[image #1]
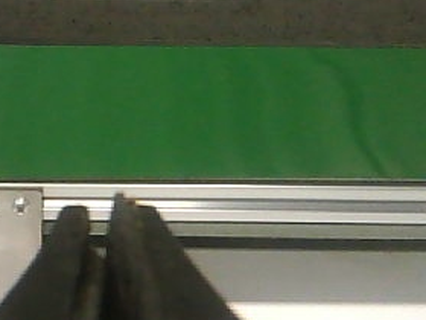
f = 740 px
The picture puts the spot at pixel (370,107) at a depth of 416mm.
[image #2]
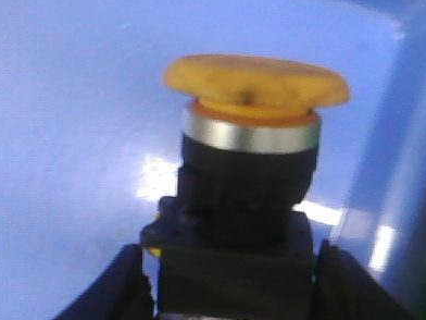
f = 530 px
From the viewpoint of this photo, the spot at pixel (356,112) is 219mm away.
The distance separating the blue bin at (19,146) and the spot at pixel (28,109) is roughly 16mm.
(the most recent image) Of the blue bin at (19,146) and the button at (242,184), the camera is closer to the button.
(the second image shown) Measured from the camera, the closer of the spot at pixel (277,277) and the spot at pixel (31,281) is the spot at pixel (277,277).
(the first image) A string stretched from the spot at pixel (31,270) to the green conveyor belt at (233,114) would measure 302mm.
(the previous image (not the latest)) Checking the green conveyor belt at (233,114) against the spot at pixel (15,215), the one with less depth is the spot at pixel (15,215).
